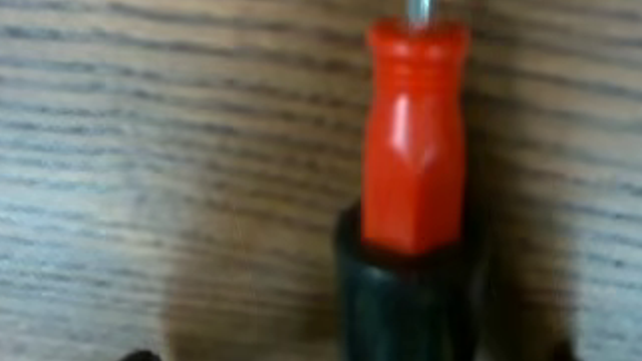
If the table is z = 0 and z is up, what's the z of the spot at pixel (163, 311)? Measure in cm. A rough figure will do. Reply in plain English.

Its height is 0 cm.

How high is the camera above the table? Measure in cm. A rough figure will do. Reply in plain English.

The camera is at 7 cm.

